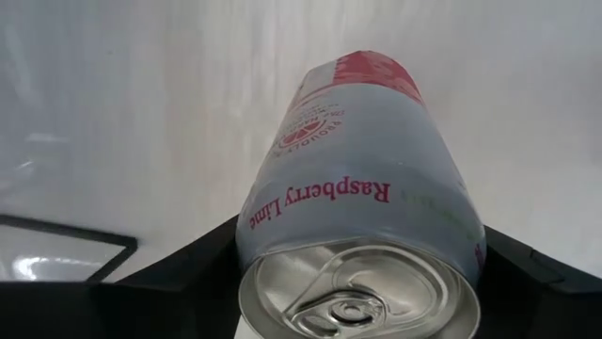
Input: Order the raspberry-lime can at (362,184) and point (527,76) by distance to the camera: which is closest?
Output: The raspberry-lime can at (362,184).
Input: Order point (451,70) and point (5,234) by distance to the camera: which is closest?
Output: Point (451,70).
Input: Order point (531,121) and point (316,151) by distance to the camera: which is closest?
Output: Point (316,151).
